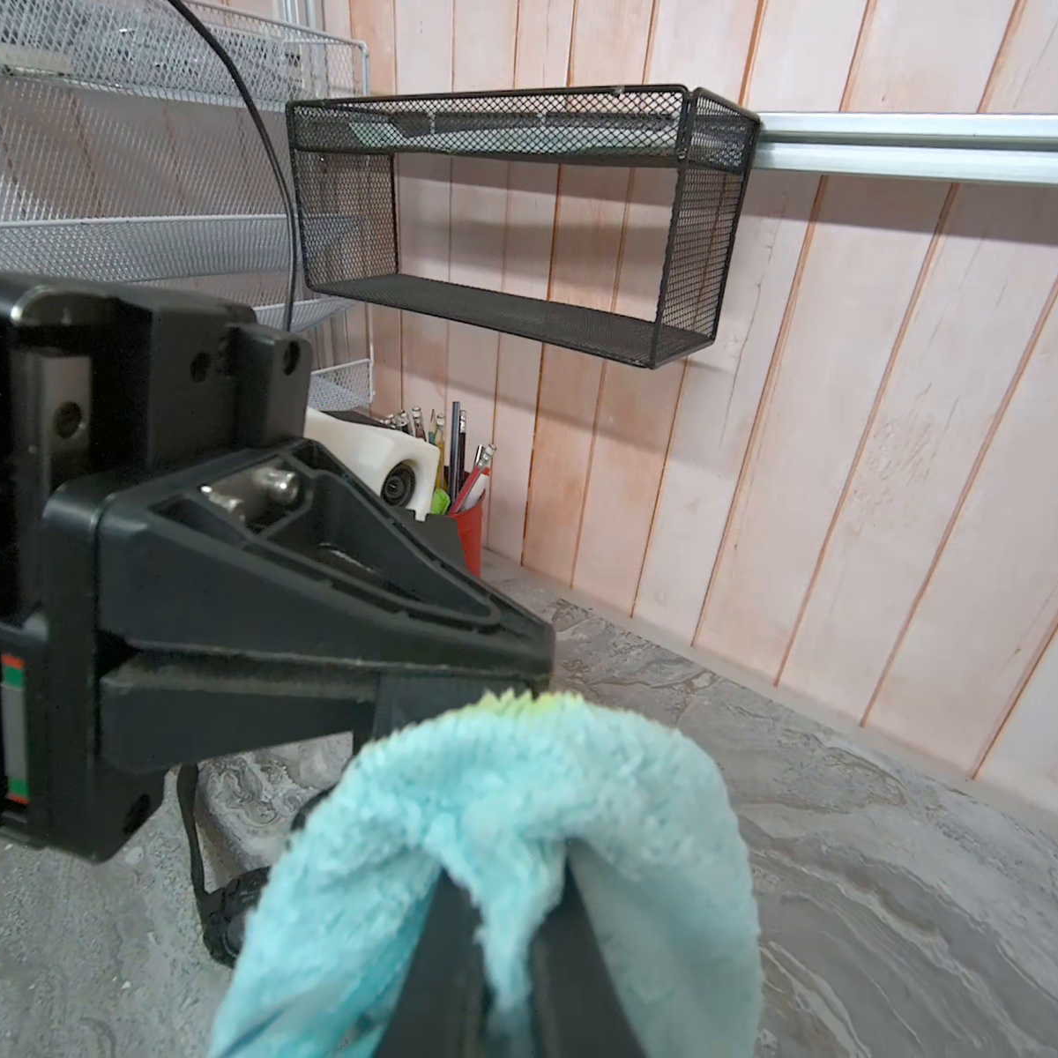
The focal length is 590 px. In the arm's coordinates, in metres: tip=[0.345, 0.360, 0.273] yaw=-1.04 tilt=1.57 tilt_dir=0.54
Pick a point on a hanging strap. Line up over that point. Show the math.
Hanging strap: pixel (195, 852)
Where the gripper would land: below the image
Offset right in the image ≈ -0.190 m
Offset up in the image ≈ 0.173 m
Image right, in the arm's axes = (cos(yaw), sin(yaw)) = (cos(-1.04), sin(-1.04)) = (0.506, -0.862)
Image up, in the arm's axes = (-sin(yaw), cos(yaw)) = (0.862, 0.506)
Move = offset right × image right + offset up × image up = -0.190 × (0.506, -0.862) + 0.173 × (0.862, 0.506) = (0.053, 0.251) m
Target = tip + move = (0.345, 0.360) + (0.053, 0.251) = (0.398, 0.611) m
Length of the move = √(0.053² + 0.251²) = 0.257 m
Lined up to begin with (within 0.02 m)? 0.257 ≥ 0.02, so no
